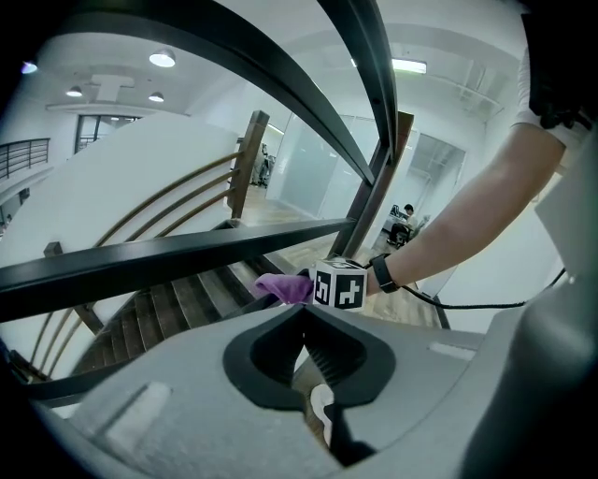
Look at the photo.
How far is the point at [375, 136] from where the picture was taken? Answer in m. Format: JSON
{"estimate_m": 2.047}
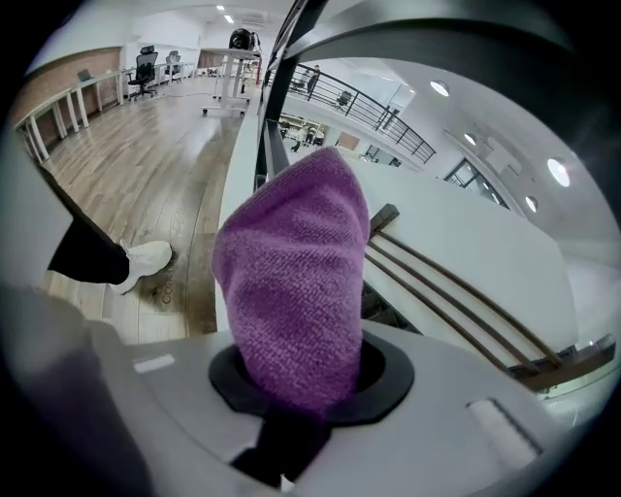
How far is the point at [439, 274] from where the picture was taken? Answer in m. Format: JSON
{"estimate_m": 1.053}
